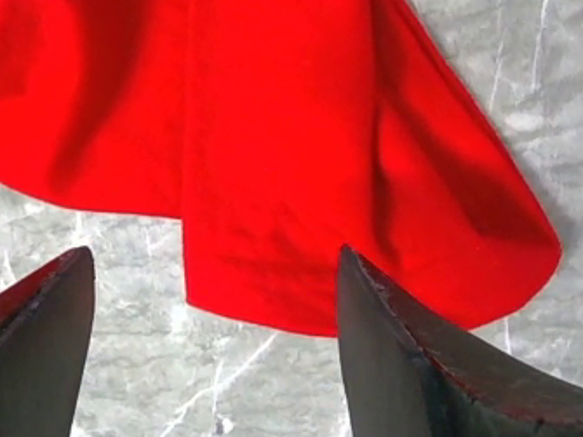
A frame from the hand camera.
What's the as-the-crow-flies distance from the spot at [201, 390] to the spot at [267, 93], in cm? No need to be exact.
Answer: Just about 14 cm.
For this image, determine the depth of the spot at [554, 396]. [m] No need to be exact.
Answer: About 0.08 m from the camera.
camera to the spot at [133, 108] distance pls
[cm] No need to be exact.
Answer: 24 cm, roughly.
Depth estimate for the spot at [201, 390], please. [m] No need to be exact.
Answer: 0.28 m, roughly.
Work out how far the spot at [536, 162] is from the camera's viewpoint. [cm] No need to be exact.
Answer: The camera is 20 cm from the spot at [536, 162].
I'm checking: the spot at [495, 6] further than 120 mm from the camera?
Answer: yes
